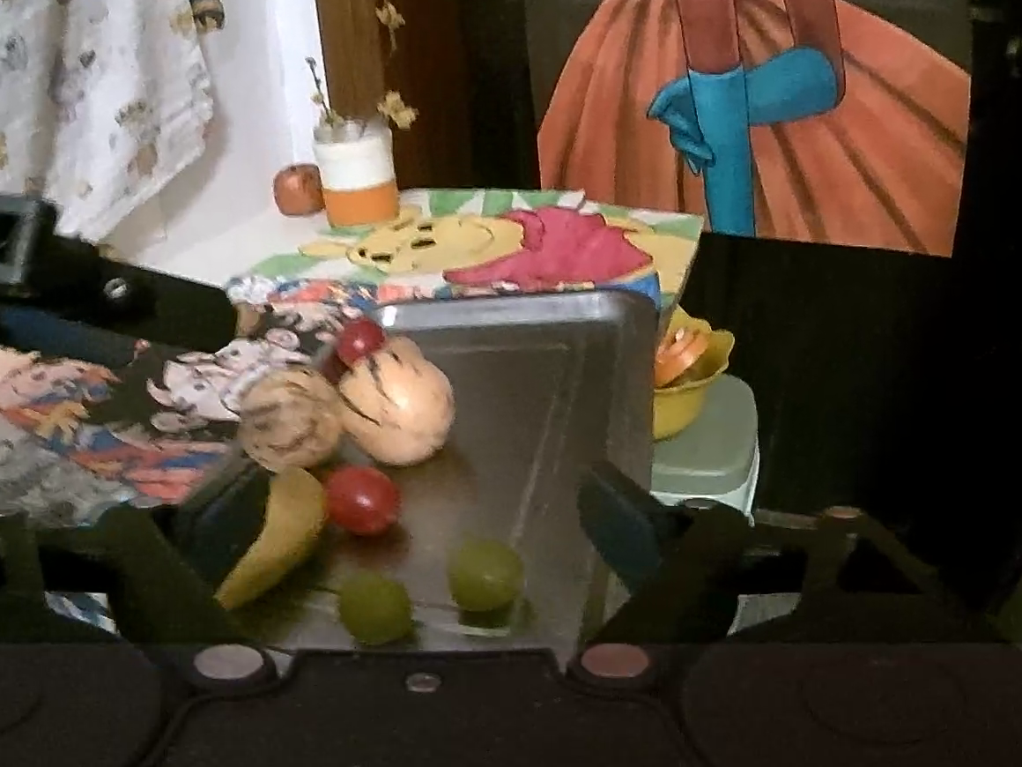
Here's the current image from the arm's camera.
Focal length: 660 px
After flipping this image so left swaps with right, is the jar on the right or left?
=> right
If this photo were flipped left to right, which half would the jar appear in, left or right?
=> right
